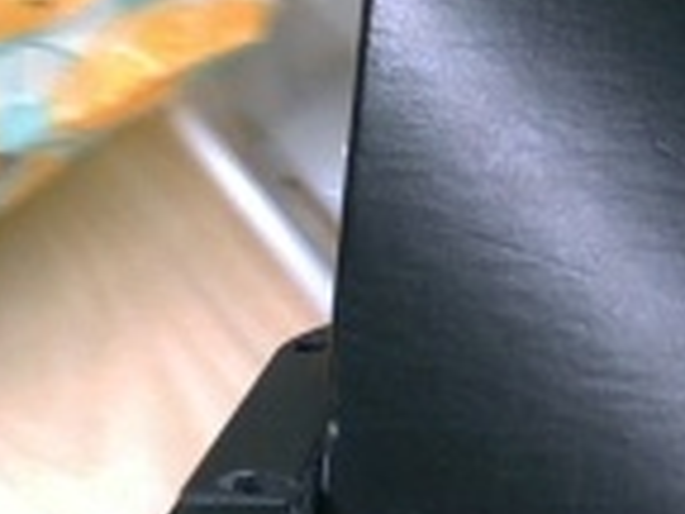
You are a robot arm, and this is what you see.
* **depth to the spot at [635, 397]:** 7.8 cm
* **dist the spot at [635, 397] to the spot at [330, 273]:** 14.9 cm
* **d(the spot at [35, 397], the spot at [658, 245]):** 17.0 cm
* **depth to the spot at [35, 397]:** 22.6 cm
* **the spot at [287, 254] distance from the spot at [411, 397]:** 14.7 cm
